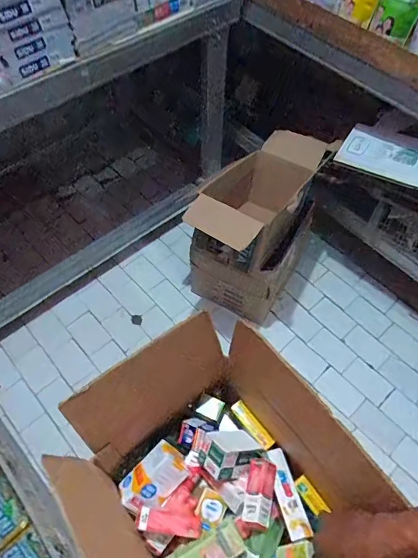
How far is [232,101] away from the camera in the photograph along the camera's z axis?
1478mm

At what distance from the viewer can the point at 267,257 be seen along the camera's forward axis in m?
1.151

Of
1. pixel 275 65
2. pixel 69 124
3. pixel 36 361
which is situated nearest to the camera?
pixel 275 65

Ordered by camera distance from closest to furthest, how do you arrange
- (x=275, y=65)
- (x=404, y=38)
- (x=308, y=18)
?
(x=404, y=38) → (x=308, y=18) → (x=275, y=65)

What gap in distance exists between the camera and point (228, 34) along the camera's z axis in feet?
4.041

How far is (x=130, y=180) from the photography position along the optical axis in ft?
5.706

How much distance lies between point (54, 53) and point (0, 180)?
0.755 meters

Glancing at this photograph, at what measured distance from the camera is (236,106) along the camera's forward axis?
149.6 centimetres

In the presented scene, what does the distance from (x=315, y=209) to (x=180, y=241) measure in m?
0.528

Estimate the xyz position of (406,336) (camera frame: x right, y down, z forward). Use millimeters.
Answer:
(680, 197, 1450)

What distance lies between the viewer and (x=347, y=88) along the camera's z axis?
112.1 centimetres

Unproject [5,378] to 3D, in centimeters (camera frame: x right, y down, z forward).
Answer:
(-65.6, 32.1, 135.8)

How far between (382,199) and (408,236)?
0.141 m

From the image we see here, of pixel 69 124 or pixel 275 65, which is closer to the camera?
pixel 275 65

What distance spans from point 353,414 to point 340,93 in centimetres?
94.4

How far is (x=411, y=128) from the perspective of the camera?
102.8 cm

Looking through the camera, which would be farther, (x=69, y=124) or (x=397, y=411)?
(x=69, y=124)

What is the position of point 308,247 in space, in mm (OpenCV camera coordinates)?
(381, -122, 1614)

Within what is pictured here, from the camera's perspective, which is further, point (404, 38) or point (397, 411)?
point (397, 411)

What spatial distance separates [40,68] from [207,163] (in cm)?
83.9

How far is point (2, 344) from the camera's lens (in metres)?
1.436

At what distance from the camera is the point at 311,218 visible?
1533 millimetres

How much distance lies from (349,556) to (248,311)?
98.3 centimetres
